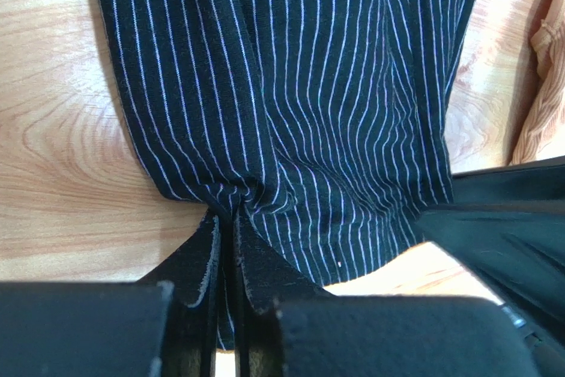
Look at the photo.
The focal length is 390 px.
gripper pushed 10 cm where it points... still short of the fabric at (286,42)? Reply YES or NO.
NO.

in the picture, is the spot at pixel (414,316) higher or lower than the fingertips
The spot at pixel (414,316) is lower in the picture.

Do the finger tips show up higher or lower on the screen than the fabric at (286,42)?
In the picture, the finger tips appear lower than the fabric at (286,42).

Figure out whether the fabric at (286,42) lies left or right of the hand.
Right for the fabric at (286,42).

